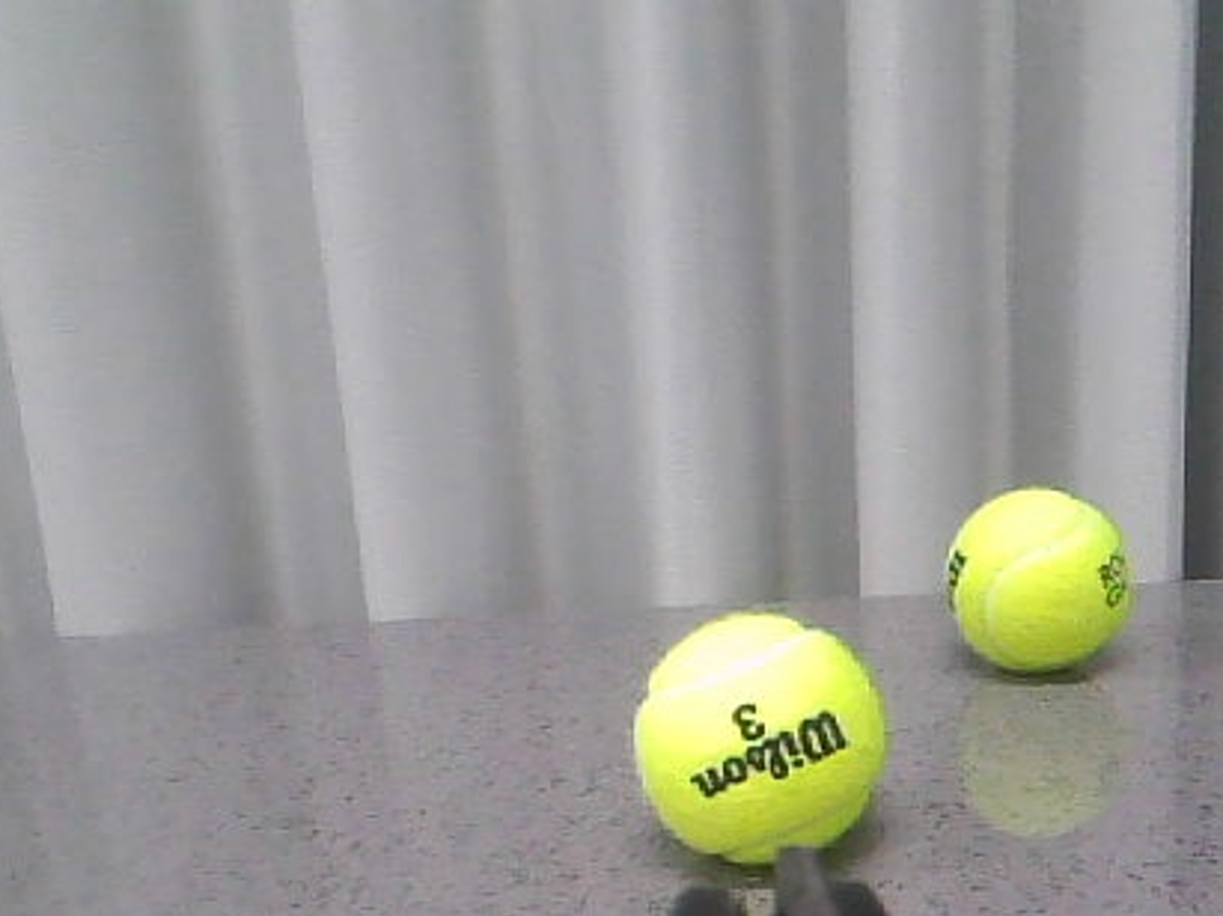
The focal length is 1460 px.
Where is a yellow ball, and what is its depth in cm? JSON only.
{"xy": [760, 715], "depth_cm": 37.2}
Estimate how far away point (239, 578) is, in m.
0.703
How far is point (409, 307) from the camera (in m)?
0.648
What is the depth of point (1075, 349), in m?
0.661
